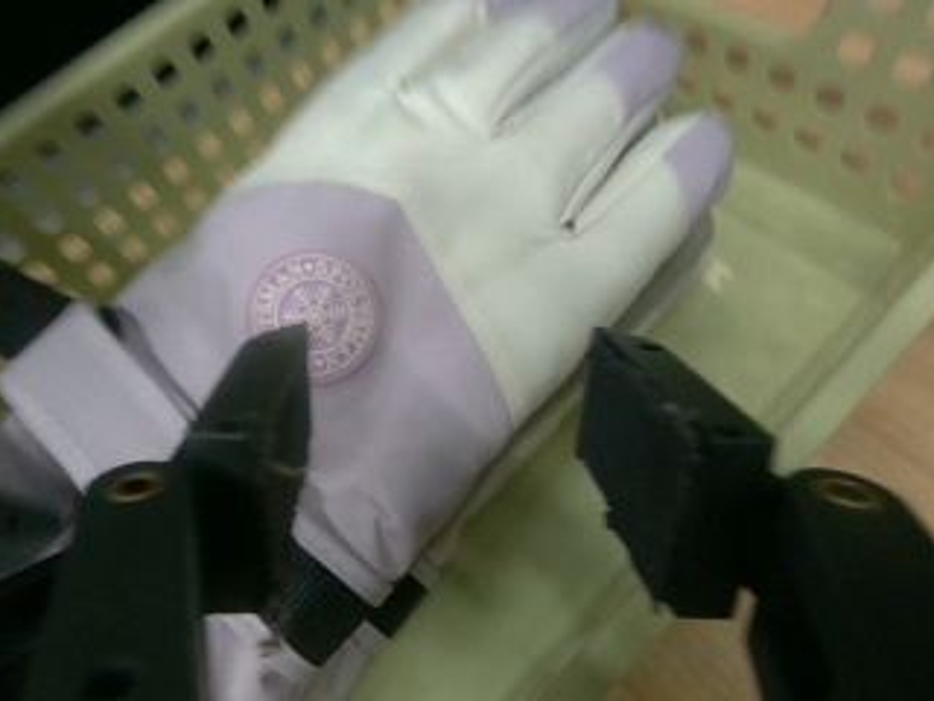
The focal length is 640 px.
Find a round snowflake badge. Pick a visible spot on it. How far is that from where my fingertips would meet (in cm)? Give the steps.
Where the fingertips would meet: at (434, 387), depth ≈ 11.2 cm
Round snowflake badge: at (313, 290), depth ≈ 14.2 cm
Forward = object depth − fingertip depth = 14.2 − 11.2 = 3.0 cm
Right of the fingertips ≈ -2.5 cm
Down from the fingertips ≈ -2.0 cm
Distance = √(forward² + right² + down²) = √(3.0² + (-2.5)² + (-2.0)²) = 4.4 cm
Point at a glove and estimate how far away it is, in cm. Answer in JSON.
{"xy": [468, 202], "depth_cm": 14.9}
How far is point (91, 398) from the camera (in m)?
0.139
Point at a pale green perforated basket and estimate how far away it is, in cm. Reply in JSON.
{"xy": [850, 83], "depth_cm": 18.2}
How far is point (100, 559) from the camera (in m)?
0.057
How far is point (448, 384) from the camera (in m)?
0.139
